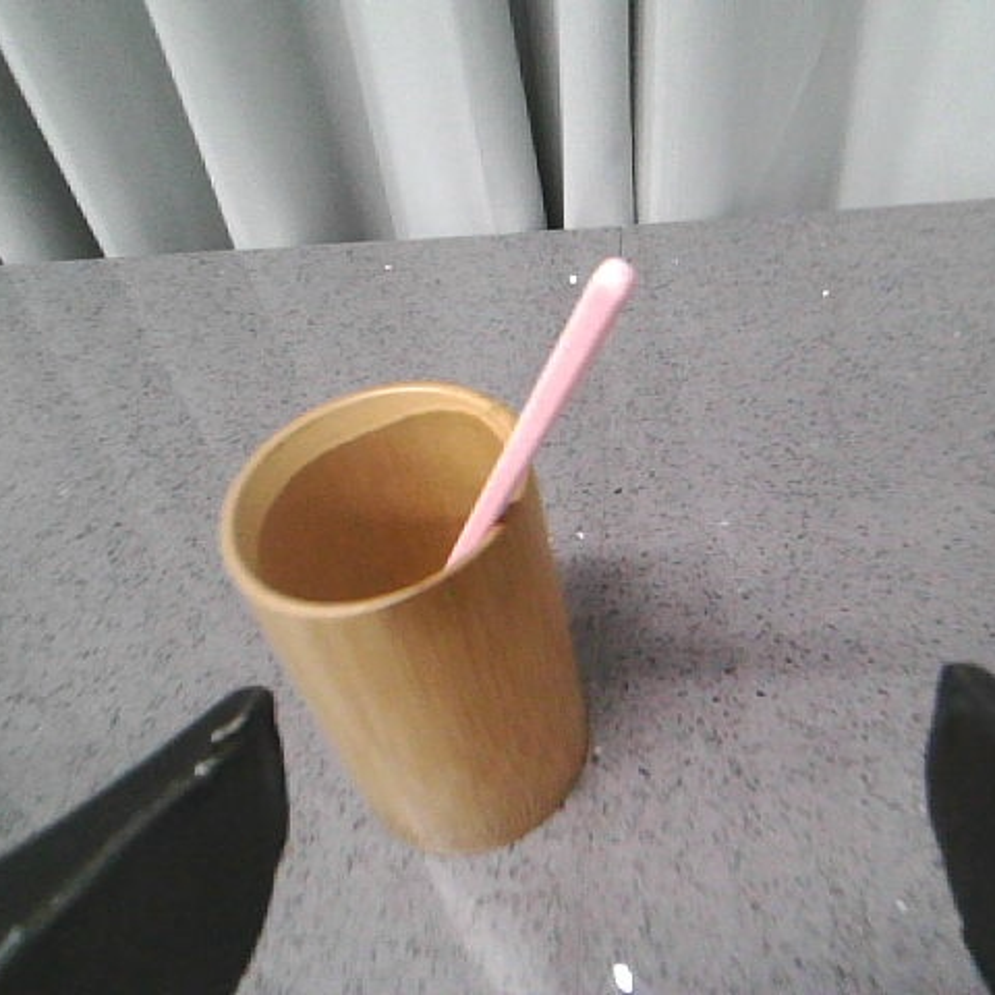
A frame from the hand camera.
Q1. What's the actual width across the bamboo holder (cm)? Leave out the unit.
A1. 7.4

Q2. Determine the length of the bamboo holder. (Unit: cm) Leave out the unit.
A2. 14.6

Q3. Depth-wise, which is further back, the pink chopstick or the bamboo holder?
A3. bamboo holder

